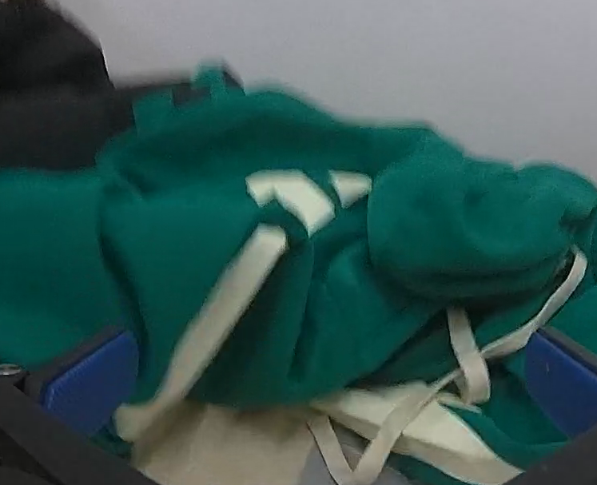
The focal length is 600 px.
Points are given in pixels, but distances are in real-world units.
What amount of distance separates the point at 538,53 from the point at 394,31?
1.333 ft

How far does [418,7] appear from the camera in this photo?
1.516 m

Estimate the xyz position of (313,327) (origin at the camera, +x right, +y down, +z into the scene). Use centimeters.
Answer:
(0.9, 5.3, 37.0)

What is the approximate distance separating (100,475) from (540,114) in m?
1.718

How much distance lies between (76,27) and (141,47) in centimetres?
100.9

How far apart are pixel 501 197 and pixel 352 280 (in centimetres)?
12.2

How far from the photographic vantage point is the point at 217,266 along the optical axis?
33.0 cm

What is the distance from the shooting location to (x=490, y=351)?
383 millimetres

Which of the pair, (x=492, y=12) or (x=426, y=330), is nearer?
(x=426, y=330)

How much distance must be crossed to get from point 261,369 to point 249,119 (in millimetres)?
226

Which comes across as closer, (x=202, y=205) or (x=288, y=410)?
(x=202, y=205)

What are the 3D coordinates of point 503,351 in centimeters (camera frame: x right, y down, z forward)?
(13.7, 7.5, 38.4)

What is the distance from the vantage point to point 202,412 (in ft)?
1.245

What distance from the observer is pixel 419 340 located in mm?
392

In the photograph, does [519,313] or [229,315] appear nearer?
[229,315]

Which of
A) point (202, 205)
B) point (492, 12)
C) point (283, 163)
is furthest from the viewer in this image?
point (492, 12)

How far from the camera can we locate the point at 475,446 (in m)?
0.328

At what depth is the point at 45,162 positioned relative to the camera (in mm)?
491

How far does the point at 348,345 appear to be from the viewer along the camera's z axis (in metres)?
0.374

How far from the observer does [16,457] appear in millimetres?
78

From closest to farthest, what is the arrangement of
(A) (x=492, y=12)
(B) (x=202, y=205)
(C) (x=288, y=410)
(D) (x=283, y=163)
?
(B) (x=202, y=205), (C) (x=288, y=410), (D) (x=283, y=163), (A) (x=492, y=12)

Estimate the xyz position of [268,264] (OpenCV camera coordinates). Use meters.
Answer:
(-0.017, 0.012, 0.339)

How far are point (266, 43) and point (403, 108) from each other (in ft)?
1.427
